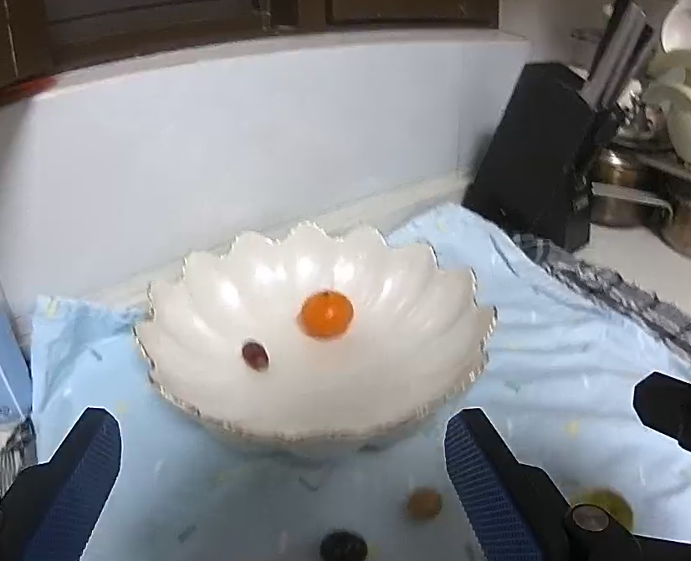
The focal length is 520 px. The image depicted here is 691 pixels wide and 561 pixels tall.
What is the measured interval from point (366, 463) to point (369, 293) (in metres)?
0.192

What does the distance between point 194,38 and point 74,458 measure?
20.42 inches

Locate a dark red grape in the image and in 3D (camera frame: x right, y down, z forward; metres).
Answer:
[256,353], at (-0.075, 0.062, 0.427)

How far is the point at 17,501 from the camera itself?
69 mm

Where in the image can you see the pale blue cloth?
(557,347)

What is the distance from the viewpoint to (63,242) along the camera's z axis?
39.5 centimetres

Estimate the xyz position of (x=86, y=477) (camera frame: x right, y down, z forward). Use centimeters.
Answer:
(-4.9, 3.9, 8.5)

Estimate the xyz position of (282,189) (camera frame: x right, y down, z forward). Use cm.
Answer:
(-6.6, -9.6, 53.2)

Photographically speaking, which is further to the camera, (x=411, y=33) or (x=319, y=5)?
(x=411, y=33)

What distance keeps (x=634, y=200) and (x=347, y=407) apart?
52.1cm

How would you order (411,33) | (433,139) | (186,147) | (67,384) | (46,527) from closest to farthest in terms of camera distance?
(46,527)
(67,384)
(186,147)
(411,33)
(433,139)

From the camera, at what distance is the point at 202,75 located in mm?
420

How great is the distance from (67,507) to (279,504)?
265mm

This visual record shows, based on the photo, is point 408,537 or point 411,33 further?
point 411,33

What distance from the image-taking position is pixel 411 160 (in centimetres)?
64.5

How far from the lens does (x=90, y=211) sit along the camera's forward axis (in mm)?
403

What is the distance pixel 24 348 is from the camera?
0.388 meters

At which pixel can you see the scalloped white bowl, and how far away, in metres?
(314, 347), 0.454 metres

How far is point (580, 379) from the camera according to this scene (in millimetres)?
421

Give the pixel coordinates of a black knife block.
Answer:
(540,155)

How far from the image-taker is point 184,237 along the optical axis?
1.566 ft
